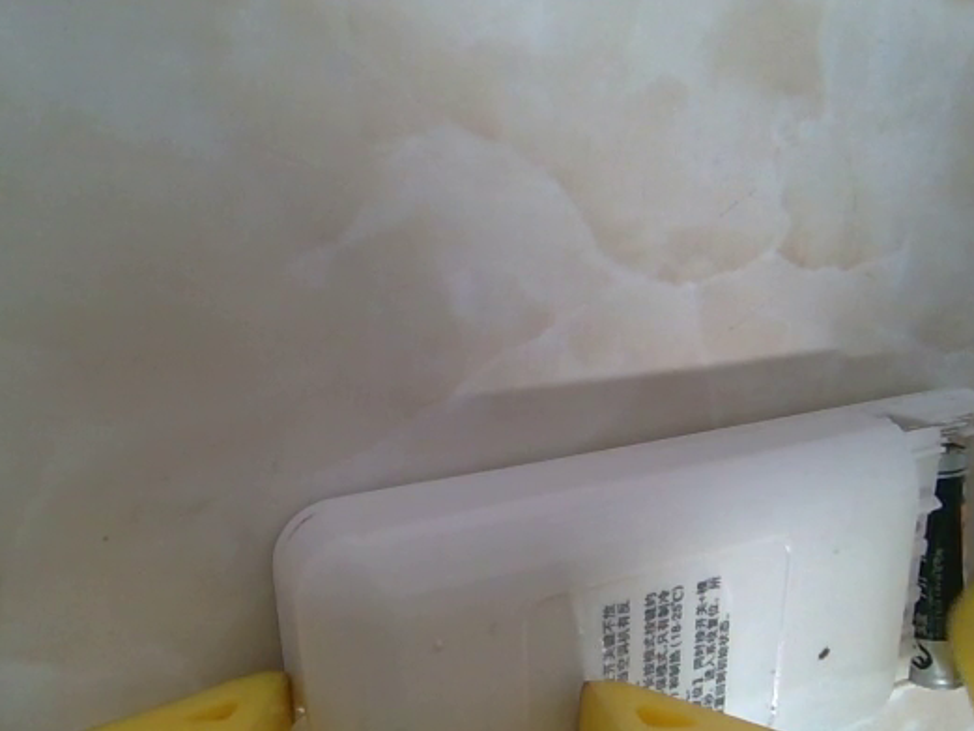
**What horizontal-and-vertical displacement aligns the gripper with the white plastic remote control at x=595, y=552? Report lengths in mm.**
19 millimeters to the right; 21 millimeters up

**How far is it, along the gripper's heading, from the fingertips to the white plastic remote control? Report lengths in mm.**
~5 millimeters

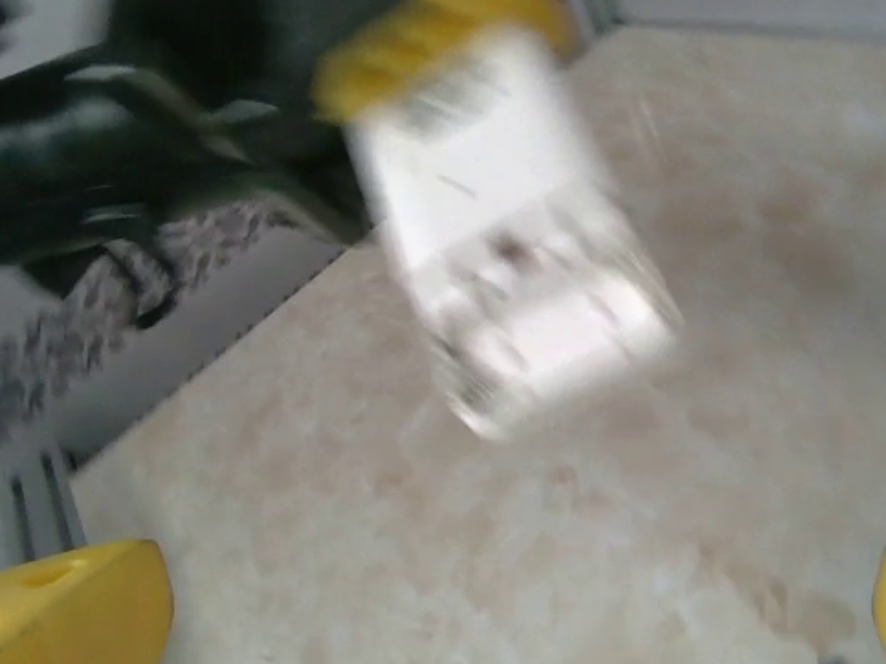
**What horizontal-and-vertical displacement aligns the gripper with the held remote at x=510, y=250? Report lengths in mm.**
2 millimeters to the left; 14 millimeters up

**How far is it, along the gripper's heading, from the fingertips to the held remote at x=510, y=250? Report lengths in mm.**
~79 millimeters

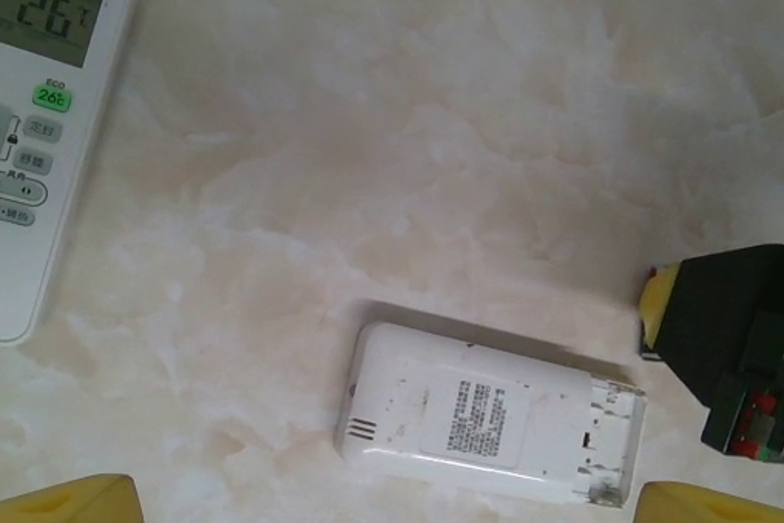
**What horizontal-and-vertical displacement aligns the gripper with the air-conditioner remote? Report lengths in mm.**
115 millimeters to the left; 40 millimeters up

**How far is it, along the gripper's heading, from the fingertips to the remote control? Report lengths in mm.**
~113 millimeters

